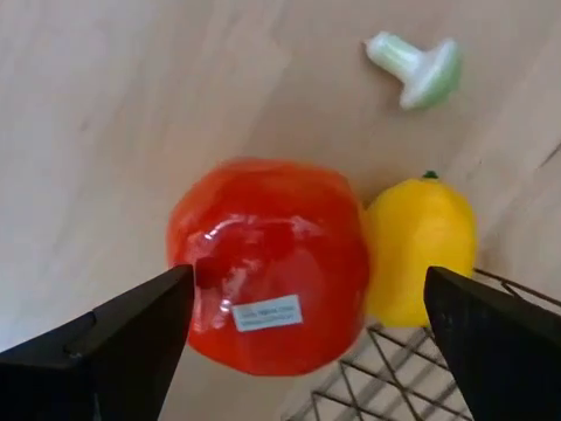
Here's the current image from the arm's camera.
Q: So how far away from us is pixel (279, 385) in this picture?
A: ~22.4 cm
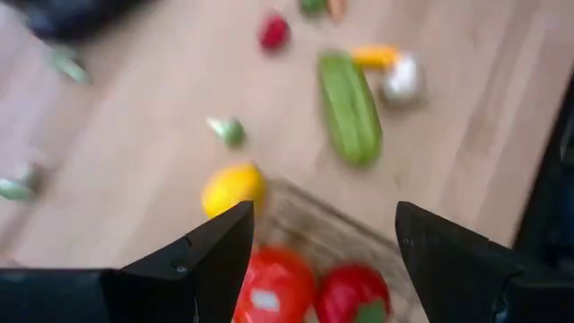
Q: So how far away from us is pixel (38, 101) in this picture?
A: ~30.5 cm
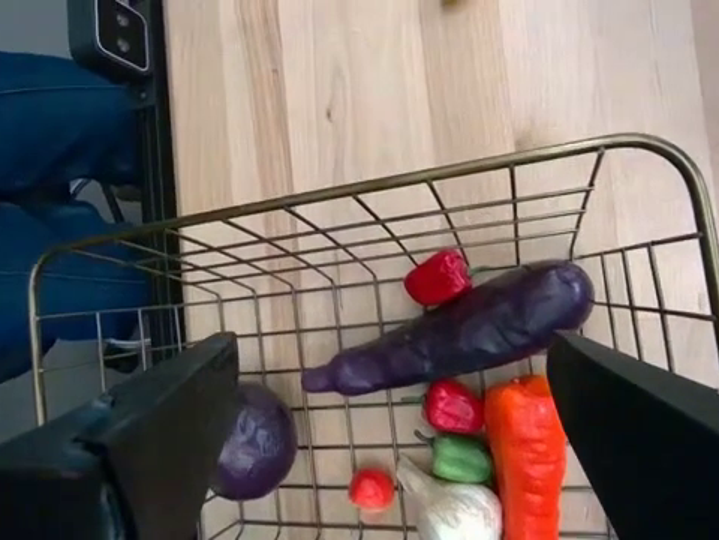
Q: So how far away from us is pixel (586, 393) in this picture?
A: ~9.4 cm
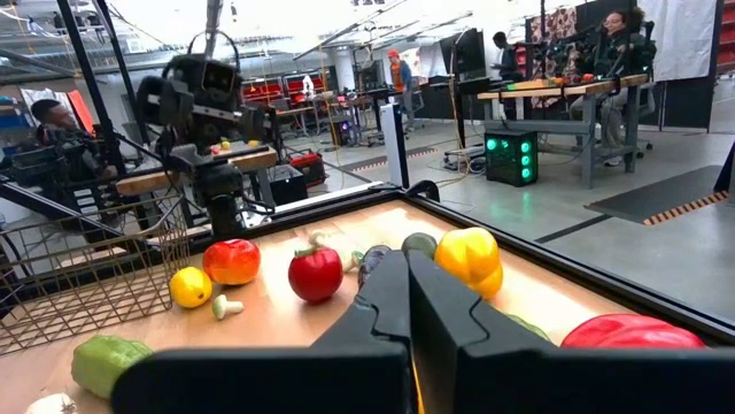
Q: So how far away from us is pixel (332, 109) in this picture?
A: ~521.9 cm
